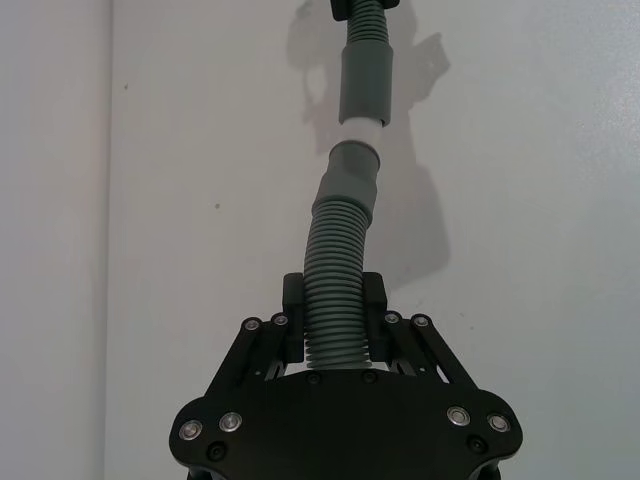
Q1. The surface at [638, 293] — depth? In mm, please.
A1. About 159 millimeters.

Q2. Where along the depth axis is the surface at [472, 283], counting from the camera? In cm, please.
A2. About 19 centimeters.

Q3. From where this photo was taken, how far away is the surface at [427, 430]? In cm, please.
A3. About 10 centimeters.

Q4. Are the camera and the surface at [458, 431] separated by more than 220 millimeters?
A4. Nope.

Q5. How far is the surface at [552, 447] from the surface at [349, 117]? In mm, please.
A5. About 160 millimeters.

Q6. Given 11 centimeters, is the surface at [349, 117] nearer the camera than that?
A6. Nope.

